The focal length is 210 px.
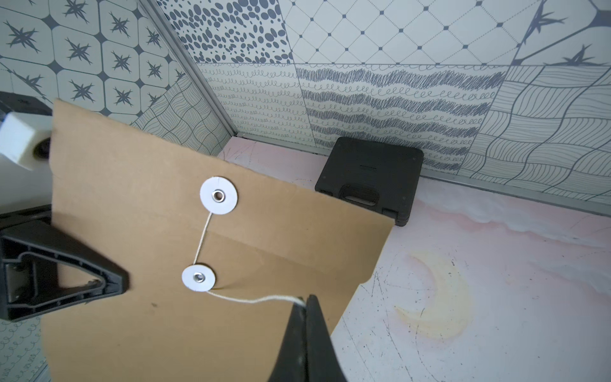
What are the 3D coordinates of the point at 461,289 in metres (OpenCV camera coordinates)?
(0.312, 0.188, 0.420)

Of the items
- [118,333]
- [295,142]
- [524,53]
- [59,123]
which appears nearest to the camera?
[59,123]

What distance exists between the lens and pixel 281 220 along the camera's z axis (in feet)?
0.453

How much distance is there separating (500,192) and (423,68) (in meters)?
0.343

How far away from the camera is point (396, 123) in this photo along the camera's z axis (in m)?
0.520

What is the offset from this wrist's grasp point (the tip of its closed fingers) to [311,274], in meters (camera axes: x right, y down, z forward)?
(0.005, 0.006, 0.053)

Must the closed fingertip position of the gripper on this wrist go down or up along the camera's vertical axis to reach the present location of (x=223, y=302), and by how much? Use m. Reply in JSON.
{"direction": "down", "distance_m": 0.031}

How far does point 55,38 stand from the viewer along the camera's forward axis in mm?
453

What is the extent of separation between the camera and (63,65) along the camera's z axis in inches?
18.48

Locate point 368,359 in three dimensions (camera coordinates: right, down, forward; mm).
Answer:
(124, 301, 399)

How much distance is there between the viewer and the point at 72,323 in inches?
6.88

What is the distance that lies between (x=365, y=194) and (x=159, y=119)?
65.3 centimetres

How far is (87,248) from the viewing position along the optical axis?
157 mm

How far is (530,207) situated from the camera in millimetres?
464

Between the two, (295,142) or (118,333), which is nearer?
(118,333)

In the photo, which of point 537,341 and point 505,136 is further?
point 505,136

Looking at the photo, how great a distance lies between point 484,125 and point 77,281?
0.633 m

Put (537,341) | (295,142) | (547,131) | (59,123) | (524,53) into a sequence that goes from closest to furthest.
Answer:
1. (59,123)
2. (524,53)
3. (537,341)
4. (547,131)
5. (295,142)

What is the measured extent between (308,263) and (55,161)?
184mm

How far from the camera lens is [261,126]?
804mm

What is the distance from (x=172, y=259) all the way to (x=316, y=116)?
21.69 inches

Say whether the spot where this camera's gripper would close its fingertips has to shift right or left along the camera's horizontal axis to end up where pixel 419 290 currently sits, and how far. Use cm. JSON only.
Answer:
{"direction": "right", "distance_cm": 23.9}

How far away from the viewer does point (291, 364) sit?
61mm

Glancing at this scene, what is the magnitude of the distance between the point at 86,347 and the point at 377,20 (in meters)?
0.549

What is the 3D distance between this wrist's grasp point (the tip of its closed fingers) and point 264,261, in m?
0.060

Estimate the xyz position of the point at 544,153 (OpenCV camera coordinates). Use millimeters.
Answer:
(482, -61, 424)
